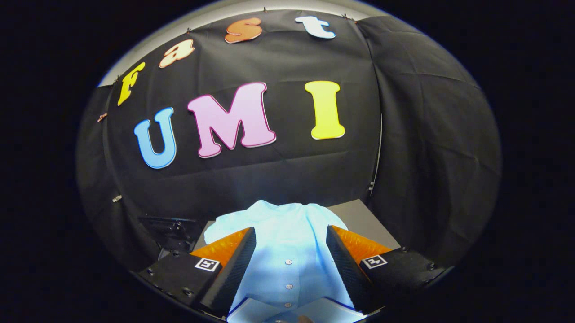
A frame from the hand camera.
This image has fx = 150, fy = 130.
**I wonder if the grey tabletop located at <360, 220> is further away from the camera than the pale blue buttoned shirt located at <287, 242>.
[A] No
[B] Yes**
[B]

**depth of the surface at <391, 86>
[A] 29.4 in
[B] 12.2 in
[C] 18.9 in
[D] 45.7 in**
[C]

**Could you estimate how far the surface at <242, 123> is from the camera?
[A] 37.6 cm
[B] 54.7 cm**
[B]

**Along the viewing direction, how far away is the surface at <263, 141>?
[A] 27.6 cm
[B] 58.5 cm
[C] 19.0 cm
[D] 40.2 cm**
[B]

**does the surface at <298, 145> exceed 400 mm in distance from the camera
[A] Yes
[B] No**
[A]

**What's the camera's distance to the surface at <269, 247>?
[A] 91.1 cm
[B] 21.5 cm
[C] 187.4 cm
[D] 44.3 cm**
[B]

